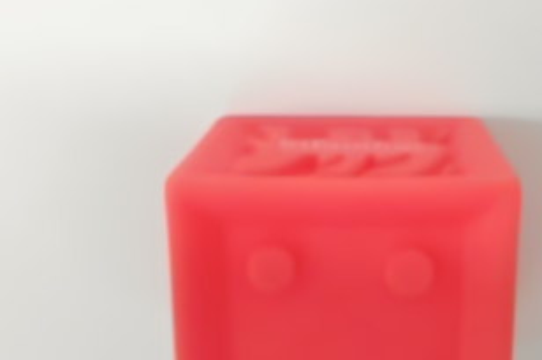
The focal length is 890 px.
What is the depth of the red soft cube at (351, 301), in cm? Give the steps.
Real span ≈ 5.3 cm
Opposite edges: (175, 300), (513, 303)
Span in pixels = √((513 - 175)² + (303 - 300)²) = 338 px
Distance from the camera = focal length × real span / span in pixels = 890 × 5.3 / 338 = 14.0 cm
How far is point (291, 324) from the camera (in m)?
0.14
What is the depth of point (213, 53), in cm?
17.9
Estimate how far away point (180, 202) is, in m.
0.13
